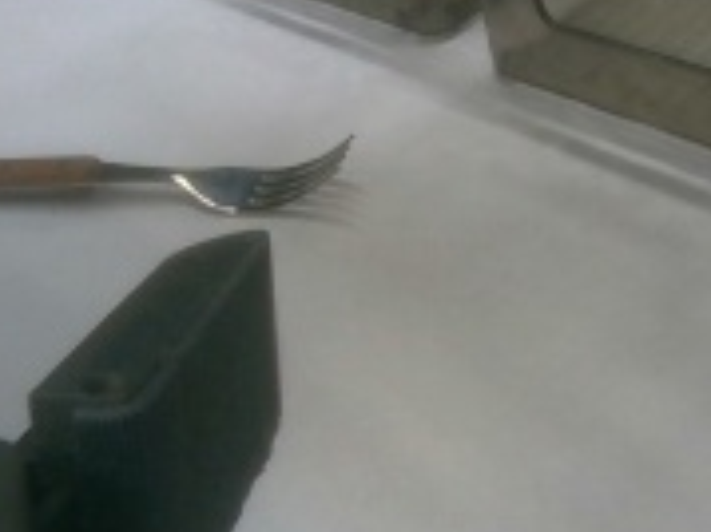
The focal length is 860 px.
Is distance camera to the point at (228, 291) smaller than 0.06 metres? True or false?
false
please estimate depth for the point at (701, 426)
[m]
It's 0.201 metres away.
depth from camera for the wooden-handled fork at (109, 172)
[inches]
Close to 13.3 inches.
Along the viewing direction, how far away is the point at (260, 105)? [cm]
It's 35.7 centimetres away.
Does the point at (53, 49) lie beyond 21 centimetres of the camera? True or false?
true
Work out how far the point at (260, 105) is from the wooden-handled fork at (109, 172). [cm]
approx 6.4 centimetres
